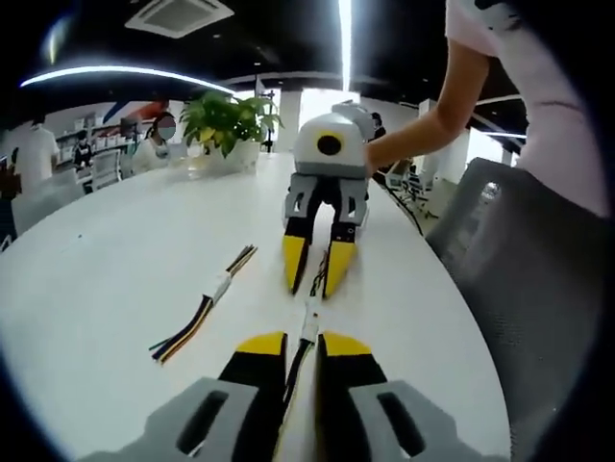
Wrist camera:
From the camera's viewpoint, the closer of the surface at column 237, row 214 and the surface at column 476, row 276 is the surface at column 476, row 276.
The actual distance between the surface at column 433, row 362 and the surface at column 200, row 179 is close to 705 mm.
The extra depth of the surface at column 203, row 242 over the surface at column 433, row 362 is 127 mm.
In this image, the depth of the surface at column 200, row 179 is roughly 580 mm.
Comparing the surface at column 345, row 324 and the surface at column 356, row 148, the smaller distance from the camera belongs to the surface at column 345, row 324.
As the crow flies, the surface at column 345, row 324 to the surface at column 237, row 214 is 251 mm.
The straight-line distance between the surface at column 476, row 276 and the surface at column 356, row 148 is 211 mm.
